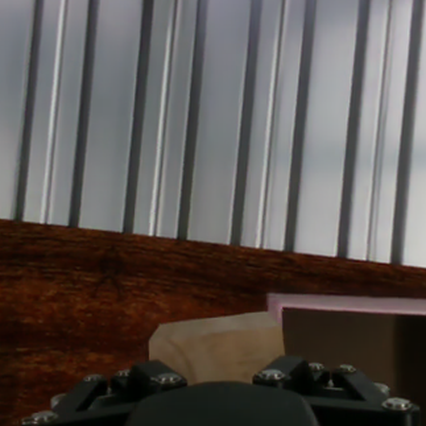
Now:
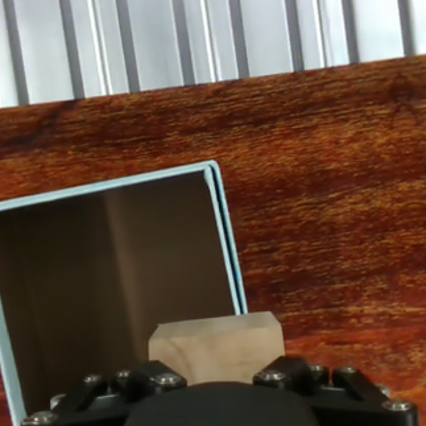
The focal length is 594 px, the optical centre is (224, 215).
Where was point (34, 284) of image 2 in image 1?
out of view
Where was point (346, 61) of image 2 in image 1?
[64, 223]
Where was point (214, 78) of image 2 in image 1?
out of view
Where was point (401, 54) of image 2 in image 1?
[118, 230]
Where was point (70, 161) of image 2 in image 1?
out of view
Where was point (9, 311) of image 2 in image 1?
out of view
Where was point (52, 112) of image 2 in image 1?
out of view
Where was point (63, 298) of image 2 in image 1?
out of view
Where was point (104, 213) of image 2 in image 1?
out of view
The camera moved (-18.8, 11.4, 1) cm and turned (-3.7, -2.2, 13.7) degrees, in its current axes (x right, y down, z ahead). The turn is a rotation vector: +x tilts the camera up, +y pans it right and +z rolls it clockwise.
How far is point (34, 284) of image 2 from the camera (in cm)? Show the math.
In image 1: out of view, so can't triangulate
Estimated depth ~ 42.8 cm
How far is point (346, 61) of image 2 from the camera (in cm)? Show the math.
In image 1: (64, 223)
Lens distortion: small
Without the rotation = (64, 223) rotated by (3.7, 2.2, -13.7) degrees = (90, 220)
Disparity in x = 90 - 346 = -256 px
Pixels from centre = 90 - 224 = -134 px
Depth = (focal length * move right - pixels from centre * move ahead) / disparity = (594 * (-18.8) - (-134) * 1) / (-256) = (-11167.2 - (-134)) / (-256) = -11033.2 / (-256) = 43.1 cm
